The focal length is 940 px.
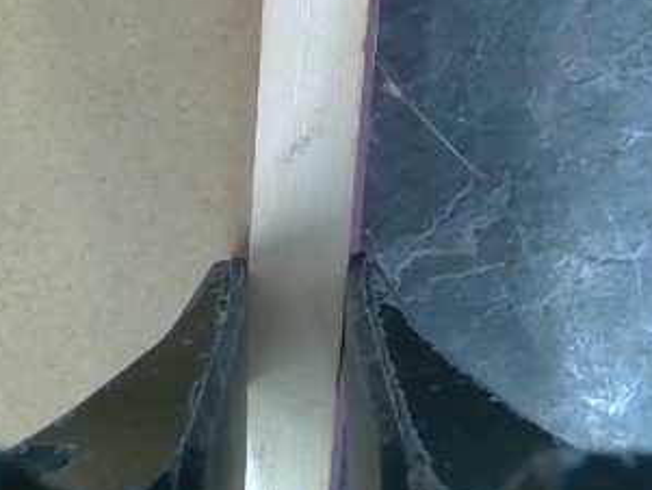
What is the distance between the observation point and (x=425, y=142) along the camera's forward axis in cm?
15.3

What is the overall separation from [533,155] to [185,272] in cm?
6.3

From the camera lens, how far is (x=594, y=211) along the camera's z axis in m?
0.152

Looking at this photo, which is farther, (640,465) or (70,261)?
(70,261)

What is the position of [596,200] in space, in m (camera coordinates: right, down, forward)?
(0.044, -0.007, 0.152)

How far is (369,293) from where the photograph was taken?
4.92 inches

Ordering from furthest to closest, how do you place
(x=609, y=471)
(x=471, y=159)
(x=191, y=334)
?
(x=471, y=159)
(x=191, y=334)
(x=609, y=471)

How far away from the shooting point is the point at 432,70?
0.150 meters

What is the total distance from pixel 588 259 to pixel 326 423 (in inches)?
2.05

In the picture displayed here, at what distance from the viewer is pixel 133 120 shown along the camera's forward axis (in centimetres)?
15.8

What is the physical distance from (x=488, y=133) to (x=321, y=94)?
0.028 m

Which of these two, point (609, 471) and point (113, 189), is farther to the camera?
point (113, 189)

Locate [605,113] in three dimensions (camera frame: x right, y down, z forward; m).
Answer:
(0.044, -0.021, 0.148)

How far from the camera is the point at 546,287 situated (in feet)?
0.515

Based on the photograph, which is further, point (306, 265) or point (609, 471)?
point (306, 265)

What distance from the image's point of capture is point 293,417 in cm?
16.3

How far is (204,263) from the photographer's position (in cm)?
16.3

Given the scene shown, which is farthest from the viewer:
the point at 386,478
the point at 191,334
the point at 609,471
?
the point at 191,334

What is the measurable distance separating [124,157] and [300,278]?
0.121ft

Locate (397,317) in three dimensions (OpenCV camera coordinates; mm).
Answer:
(9, 9, 116)

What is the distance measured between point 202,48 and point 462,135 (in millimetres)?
45

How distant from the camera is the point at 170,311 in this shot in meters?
0.167

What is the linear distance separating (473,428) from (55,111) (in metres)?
0.104
